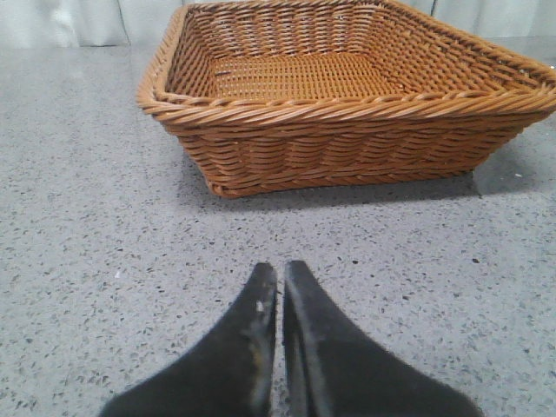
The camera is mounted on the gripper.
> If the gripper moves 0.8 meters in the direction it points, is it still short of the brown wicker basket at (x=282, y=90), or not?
no
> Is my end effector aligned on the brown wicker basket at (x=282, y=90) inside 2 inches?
yes
